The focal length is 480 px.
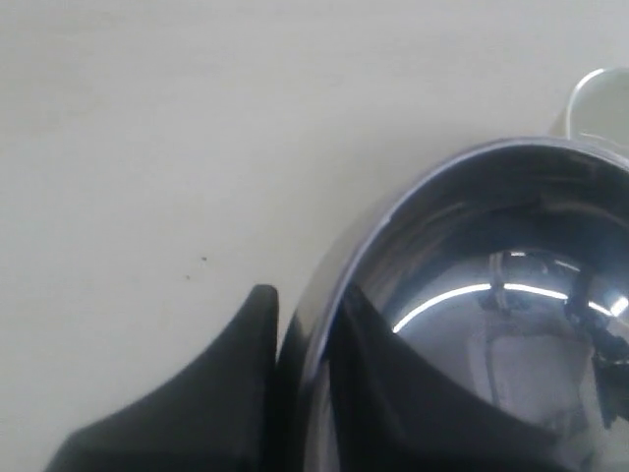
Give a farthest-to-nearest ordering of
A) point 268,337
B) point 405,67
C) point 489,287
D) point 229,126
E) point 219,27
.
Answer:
1. point 405,67
2. point 219,27
3. point 229,126
4. point 489,287
5. point 268,337

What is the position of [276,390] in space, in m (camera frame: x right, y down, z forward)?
(-0.008, 0.039, 0.106)

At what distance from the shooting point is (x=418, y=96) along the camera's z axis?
0.309 meters

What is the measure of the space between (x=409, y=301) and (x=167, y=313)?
111mm

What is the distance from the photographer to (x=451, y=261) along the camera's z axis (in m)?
0.173

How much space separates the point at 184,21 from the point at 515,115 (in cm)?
22.0

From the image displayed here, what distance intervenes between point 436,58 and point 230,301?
215mm

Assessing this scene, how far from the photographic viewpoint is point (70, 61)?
0.816 ft

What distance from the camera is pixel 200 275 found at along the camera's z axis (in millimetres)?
226

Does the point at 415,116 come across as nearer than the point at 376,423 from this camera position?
No

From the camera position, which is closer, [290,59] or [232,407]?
[232,407]

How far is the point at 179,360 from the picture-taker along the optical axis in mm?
210

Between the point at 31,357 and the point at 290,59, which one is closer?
the point at 31,357

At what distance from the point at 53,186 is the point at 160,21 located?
114mm

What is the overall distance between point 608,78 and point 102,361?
0.303 meters

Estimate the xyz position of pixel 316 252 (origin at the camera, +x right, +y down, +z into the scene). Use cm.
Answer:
(0.2, 2.0, 24.8)

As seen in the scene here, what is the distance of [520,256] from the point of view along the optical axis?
7.12 inches

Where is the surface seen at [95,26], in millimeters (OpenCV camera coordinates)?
(-116, -100, 260)

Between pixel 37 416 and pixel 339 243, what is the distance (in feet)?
0.493

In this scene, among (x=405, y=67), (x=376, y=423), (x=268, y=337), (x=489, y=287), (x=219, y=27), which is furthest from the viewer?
(x=405, y=67)

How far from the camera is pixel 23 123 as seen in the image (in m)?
0.229

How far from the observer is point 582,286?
18.4 centimetres

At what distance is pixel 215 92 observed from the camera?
267 mm
